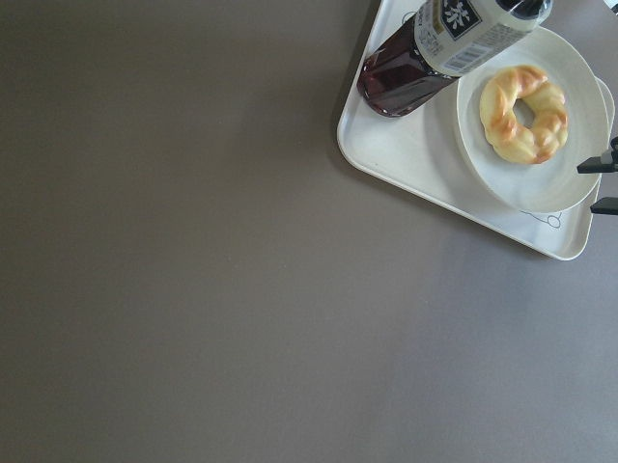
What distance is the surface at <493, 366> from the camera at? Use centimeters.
Looks like 45.3cm.
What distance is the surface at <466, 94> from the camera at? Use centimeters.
Looks like 47.3cm.
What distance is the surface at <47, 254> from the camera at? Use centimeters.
Looks like 33.8cm.
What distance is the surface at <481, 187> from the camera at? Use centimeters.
Looks like 46.7cm.
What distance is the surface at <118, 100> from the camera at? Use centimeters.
Looks like 36.3cm.
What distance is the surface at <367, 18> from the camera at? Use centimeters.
Looks like 44.0cm.
